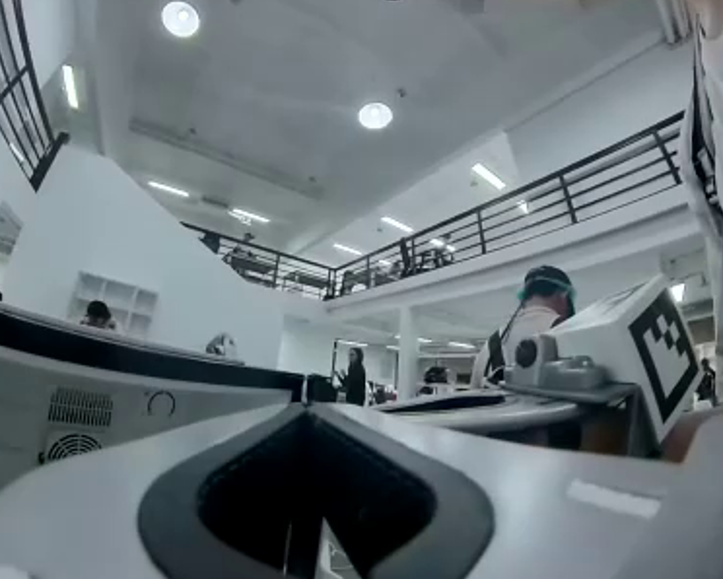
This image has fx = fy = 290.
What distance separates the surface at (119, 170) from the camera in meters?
Around 3.27 m.

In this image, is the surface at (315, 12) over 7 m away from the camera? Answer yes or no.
No.

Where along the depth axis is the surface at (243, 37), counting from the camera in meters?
Around 3.39 m.

